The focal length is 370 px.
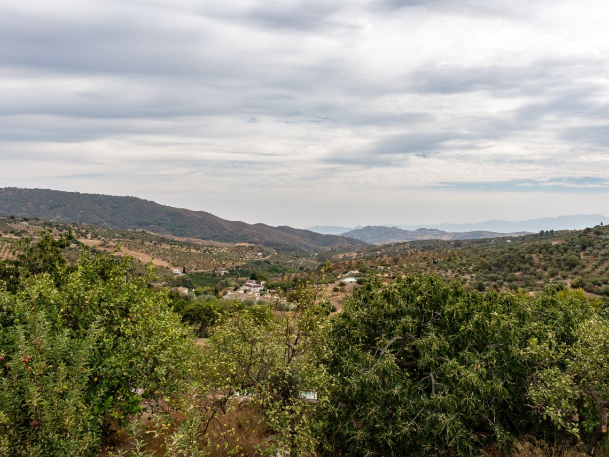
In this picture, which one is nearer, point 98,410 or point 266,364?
point 98,410

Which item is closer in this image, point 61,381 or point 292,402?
point 61,381

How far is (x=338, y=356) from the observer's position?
25.4ft

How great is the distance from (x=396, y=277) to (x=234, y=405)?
4627mm

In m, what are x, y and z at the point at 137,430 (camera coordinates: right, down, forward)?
(-2.44, 2.95, 5.37)

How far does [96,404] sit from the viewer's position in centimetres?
600

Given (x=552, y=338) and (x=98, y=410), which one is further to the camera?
(x=552, y=338)

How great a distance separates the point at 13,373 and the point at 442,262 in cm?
5781

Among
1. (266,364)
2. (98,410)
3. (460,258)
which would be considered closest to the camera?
(98,410)

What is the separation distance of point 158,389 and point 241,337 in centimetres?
172

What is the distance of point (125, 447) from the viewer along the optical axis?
7.13 meters

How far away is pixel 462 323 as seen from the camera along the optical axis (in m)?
7.37

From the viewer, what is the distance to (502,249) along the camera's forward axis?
2411 inches

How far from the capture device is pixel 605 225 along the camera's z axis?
241 feet

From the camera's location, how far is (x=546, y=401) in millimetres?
6932

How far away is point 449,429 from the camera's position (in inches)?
243

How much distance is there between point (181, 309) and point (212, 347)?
78.0ft

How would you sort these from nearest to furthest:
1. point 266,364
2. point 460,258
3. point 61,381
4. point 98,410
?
1. point 61,381
2. point 98,410
3. point 266,364
4. point 460,258

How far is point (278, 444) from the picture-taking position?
6.00 metres

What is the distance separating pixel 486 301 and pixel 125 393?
734 cm

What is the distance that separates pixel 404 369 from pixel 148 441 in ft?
17.7

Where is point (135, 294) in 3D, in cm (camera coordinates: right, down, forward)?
(-357, 140, 778)

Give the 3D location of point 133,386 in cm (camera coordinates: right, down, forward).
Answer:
(-299, 276, 645)
